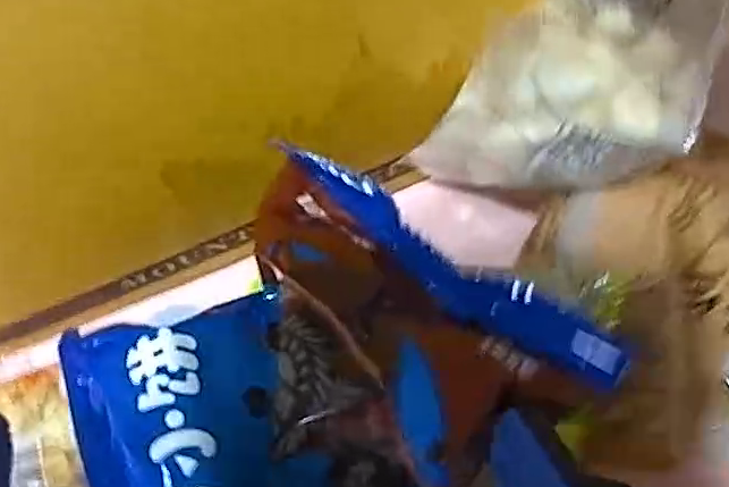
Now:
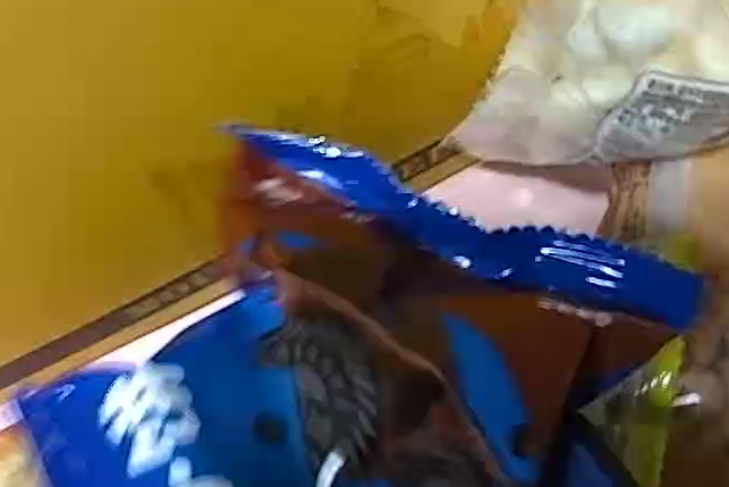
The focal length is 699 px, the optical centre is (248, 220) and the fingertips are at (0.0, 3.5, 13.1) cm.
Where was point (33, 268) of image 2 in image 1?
[49, 242]
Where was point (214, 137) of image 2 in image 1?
[217, 146]
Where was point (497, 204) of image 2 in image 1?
[445, 221]
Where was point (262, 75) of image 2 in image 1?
[261, 97]
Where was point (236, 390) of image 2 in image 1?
[237, 365]
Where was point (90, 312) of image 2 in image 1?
[89, 282]
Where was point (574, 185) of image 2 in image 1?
[507, 203]
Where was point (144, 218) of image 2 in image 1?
[149, 208]
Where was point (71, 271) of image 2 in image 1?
[81, 247]
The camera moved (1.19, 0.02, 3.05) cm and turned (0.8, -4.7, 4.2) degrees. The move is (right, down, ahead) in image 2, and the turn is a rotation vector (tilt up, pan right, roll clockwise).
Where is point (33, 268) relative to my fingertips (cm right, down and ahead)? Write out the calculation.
Match in image 1: (49, 242)
Lens distortion: small
Corrected for the turn = (49, 242) rotated by (-0.8, 4.7, -4.2) degrees = (112, 263)
Parallax in x = 112 - 33 = 79 px
Pixels from centre = 112 - 248 = -136 px
Depth = (focal length * move right - pixels from centre * move ahead) / parallax = (699 * 1.19 - (-136) * 3.05) / 79 = (831.81 - (-414.8)) / 79 = 1246.61 / 79 = 15.8 cm
Right of the camera = (x - centre x) * depth / focal length = (33 - 248) * 15.8 / 699 = -4.9 cm
Down from the camera = (y - centre y) * depth / focal length = (268 - 220) * 15.8 / 699 = 1.1 cm
From the fingertips = (right, down, depth) - fingertips = (-4.9, 1.1, 15.8) - (0.0, 3.5, 13.1) = (-4.9, -2.4, 2.7) cm
Would closing now pinch that exact spot? no
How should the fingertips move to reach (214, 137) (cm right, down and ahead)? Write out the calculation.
Match in image 1: (217, 146)
Lens distortion: small
Corrected for the turn = (217, 146) rotated by (-0.8, 4.7, -4.2) degrees = (269, 156)
Parallax in x = 269 - 214 = 55 px
Pixels from centre = 269 - 248 = 21 px
Depth = (focal length * move right - pixels from centre * move ahead) / parallax = (699 * 1.19 - 21 * 3.05) / 55 = (831.81 - 64.05) / 55 = 767.76 / 55 = 14.0 cm
Right of the camera = (x - centre x) * depth / focal length = (214 - 248) * 14.0 / 699 = -0.7 cm
Down from the camera = (y - centre y) * depth / focal length = (137 - 220) * 14.0 / 699 = -1.7 cm
From the fingertips = (right, down, depth) - fingertips = (-0.7, -1.7, 14.0) - (0.0, 3.5, 13.1) = (-0.7, -5.2, 0.9) cm
Would closing now pinch that exact spot? no
